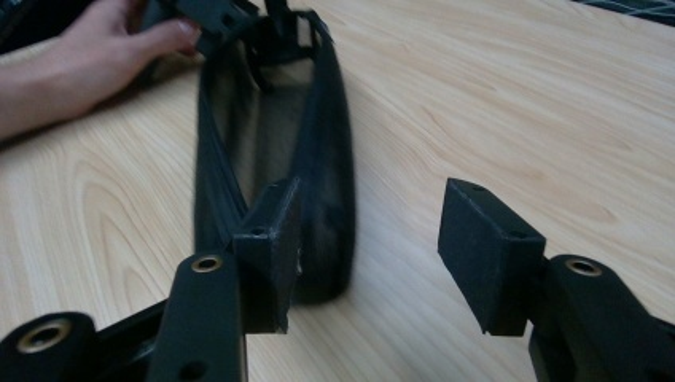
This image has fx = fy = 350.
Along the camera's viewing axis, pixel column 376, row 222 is 202 millimeters out.
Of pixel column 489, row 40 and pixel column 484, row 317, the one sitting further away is pixel column 489, row 40.
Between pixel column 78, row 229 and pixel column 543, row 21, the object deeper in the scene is pixel column 543, row 21.
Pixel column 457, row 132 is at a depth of 246 millimeters.
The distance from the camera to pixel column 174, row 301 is 61 millimeters.
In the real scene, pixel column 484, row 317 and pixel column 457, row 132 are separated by 189 millimeters, point to point.
